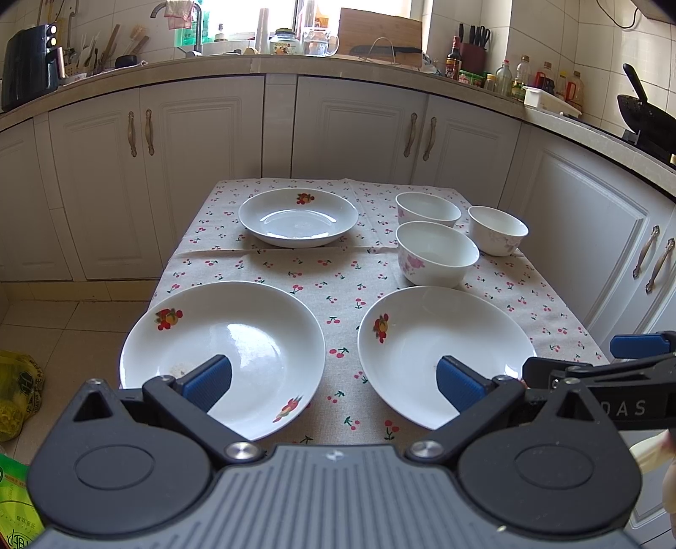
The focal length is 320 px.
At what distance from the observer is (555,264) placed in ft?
2.55

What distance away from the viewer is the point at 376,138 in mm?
845

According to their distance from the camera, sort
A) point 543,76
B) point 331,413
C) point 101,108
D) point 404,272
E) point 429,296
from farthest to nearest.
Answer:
1. point 543,76
2. point 101,108
3. point 404,272
4. point 429,296
5. point 331,413

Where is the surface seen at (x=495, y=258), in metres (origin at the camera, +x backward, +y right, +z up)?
(-0.465, 0.262, 0.042)

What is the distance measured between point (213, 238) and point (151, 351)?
0.747ft

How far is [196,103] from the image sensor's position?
2.288 ft

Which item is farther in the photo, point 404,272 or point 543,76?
point 543,76

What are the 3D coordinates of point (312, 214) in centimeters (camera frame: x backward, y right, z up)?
(-51.7, -3.6, 11.6)

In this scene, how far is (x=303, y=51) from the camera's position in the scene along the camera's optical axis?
0.76m

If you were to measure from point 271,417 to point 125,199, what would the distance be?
943mm

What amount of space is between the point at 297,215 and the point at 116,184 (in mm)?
708

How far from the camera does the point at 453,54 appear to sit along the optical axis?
1.00 metres

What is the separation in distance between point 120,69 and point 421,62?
108.8 cm

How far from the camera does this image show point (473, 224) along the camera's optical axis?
1.498 ft

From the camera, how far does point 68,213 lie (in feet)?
2.58

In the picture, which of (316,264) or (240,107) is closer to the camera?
(316,264)

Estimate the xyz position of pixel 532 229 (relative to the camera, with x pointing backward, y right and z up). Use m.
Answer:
(-0.872, 0.644, 0.179)

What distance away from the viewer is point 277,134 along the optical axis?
79.8cm

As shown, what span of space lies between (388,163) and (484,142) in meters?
0.35

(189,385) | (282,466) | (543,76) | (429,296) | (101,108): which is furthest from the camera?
(543,76)

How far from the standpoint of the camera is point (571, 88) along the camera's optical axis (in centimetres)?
86.9

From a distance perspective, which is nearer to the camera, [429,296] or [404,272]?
[429,296]

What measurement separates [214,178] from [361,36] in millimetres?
803
